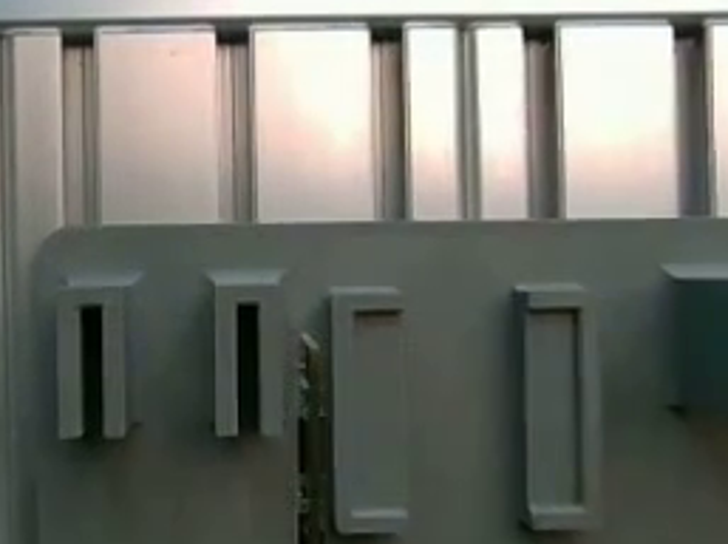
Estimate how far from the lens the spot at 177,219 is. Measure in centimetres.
28.0 cm
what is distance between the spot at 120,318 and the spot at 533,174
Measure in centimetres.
11.3 cm
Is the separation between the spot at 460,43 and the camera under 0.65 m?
yes
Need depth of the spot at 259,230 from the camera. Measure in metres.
0.279 m
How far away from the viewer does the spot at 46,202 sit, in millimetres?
276 mm
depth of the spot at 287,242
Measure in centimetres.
27.9 cm
